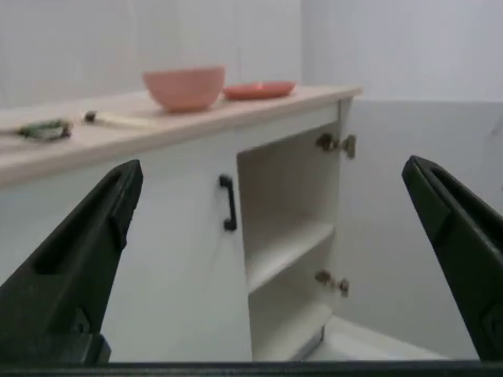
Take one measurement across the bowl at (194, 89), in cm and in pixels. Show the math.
Physical size ≈ 12.6 cm
Edges: (150, 93), (222, 87)
Size in the image = √((222 − 150)² + (93 − 87)²) = 72 px
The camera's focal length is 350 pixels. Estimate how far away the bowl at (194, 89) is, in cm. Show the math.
Distance from the camera = focal length × physical size / size in the image = 350 × 12.6 / 72 = 61.2 cm
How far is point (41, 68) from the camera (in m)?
0.888
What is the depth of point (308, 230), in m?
0.945
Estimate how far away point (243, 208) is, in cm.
109.9
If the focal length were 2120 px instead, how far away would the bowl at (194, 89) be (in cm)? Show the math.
Distance from the camera = focal length × physical size / size in the image = 2120 × 12.6 / 72 = 371.0 cm
